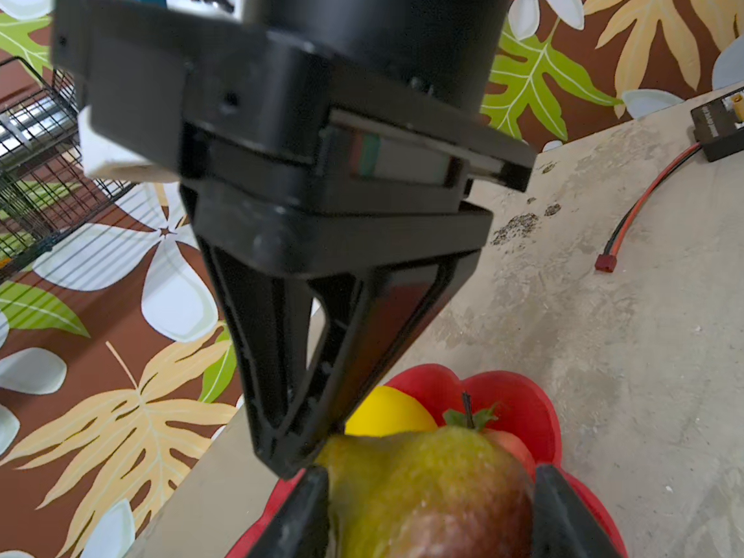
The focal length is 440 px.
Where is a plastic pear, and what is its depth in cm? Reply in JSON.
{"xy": [430, 527], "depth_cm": 7.6}
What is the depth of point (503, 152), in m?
0.110
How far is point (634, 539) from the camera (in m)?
0.199
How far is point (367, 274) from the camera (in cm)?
8.0
